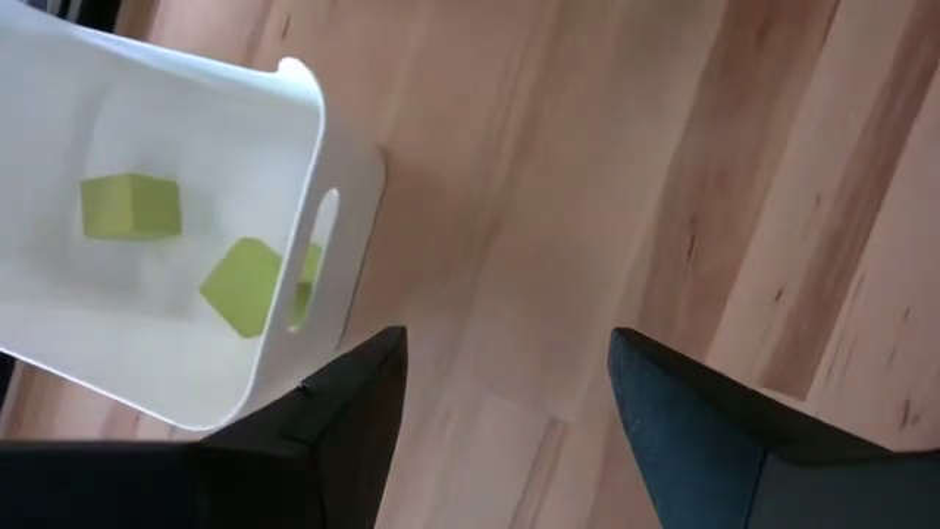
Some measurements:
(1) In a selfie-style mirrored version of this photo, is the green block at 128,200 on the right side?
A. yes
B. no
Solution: A
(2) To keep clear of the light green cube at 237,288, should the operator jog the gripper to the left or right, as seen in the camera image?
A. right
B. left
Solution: A
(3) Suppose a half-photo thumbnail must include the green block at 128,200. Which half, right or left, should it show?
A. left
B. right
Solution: A
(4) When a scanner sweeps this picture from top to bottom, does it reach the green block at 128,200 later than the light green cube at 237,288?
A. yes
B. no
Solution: B
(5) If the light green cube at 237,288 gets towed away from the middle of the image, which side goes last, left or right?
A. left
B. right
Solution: B
